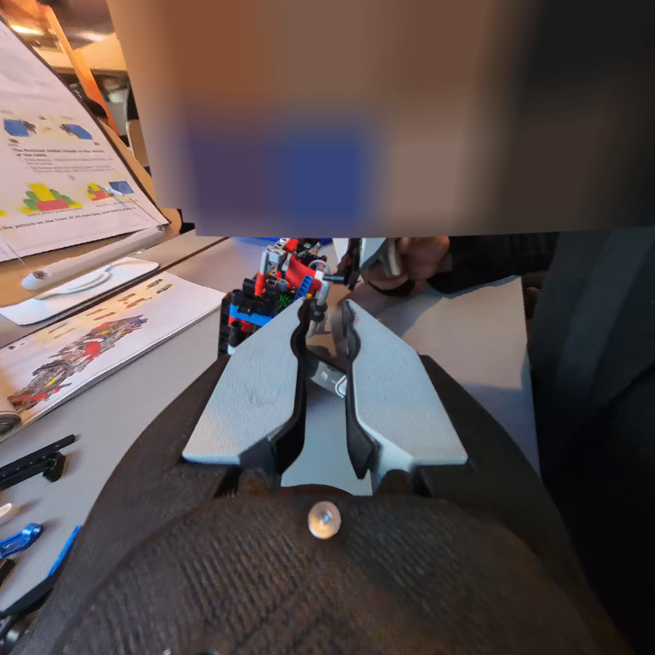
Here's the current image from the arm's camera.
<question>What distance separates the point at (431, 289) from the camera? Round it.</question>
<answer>36 cm</answer>
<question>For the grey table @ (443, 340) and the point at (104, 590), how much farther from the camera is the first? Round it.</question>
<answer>23 cm</answer>
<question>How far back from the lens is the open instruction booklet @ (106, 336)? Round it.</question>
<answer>35 cm</answer>
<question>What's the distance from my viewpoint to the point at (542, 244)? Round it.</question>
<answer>33 cm</answer>
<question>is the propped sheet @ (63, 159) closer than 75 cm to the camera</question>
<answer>Yes</answer>
